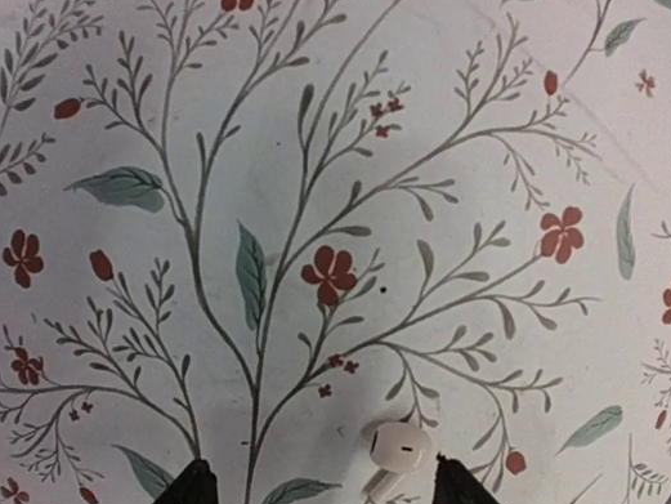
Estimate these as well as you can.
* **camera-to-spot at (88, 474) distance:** 12.0 centimeters
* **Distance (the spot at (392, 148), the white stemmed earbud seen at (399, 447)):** 8.7 centimeters
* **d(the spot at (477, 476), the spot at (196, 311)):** 10.5 centimeters
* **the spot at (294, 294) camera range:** 12.1 centimeters
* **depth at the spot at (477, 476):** 12.9 centimeters
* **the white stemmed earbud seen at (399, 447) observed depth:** 12.2 centimeters
